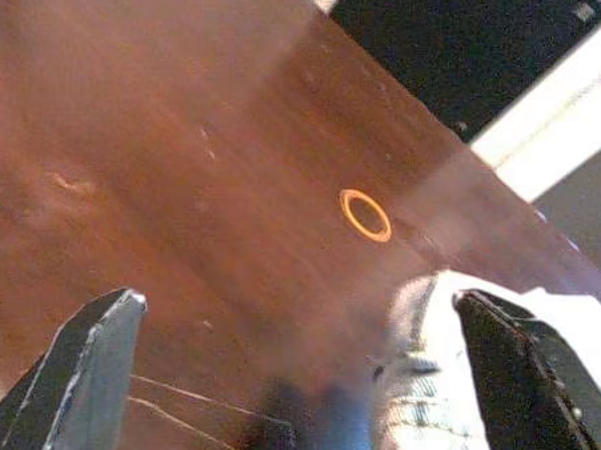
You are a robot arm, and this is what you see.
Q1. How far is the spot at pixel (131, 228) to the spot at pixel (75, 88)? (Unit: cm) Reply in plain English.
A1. The spot at pixel (75, 88) lies at a distance from the spot at pixel (131, 228) of about 9.6 cm.

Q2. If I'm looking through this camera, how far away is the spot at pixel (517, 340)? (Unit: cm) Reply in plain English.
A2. The spot at pixel (517, 340) sits 9.2 cm from the camera.

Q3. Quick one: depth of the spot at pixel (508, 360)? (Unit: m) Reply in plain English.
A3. The spot at pixel (508, 360) appears at a camera distance of 0.094 m.

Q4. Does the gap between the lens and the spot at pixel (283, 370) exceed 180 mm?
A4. yes

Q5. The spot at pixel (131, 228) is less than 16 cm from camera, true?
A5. no

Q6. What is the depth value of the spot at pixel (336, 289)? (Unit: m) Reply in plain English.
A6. The depth of the spot at pixel (336, 289) is 0.313 m.

